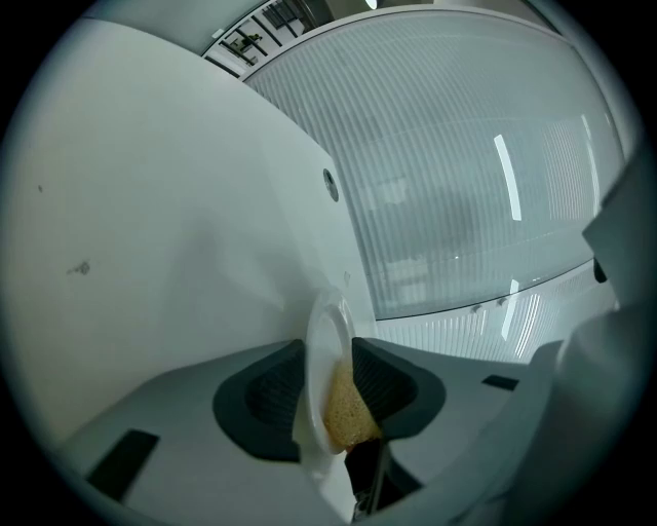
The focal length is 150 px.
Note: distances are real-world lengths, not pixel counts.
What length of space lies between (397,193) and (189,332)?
44.4 centimetres

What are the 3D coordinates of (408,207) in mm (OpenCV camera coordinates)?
(209, -140, 362)

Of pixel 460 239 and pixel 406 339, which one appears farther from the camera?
pixel 406 339

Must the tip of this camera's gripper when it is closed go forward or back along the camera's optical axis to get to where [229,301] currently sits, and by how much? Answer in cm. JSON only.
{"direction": "back", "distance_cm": 3.5}

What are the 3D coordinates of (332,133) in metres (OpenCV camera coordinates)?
(0.014, -0.363, 0.366)

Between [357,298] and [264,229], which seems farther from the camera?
[357,298]

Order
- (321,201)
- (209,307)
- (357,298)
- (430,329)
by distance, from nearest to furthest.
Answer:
(209,307) → (321,201) → (357,298) → (430,329)

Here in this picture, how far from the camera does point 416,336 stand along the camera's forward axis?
0.45 meters

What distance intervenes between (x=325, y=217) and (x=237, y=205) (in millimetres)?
143

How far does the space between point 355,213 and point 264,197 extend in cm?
33.8

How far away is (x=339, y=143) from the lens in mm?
369

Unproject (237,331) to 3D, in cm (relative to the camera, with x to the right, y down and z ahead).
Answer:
(-5.0, 4.0, 7.6)

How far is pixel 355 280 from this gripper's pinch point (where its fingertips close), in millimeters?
181

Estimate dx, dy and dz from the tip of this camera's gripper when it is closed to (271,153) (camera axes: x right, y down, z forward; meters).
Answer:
(-0.061, -0.155, 0.015)

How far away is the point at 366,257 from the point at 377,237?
0.209 feet

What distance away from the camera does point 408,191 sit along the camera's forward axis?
0.35 meters

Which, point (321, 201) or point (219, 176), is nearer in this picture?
point (219, 176)

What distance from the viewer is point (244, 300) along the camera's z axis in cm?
8.4

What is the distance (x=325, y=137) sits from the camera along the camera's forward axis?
0.37m

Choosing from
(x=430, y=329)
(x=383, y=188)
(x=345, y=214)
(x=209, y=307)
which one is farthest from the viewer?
(x=430, y=329)

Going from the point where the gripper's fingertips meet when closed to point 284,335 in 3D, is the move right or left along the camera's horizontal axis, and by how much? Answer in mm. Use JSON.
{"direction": "left", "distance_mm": 40}

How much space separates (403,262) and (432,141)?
13.12 inches

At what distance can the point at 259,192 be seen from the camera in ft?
0.35

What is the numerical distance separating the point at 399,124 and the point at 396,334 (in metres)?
0.63

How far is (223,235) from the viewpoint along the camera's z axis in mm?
78

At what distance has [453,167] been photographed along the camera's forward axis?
0.29m

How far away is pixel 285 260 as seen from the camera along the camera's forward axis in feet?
0.41
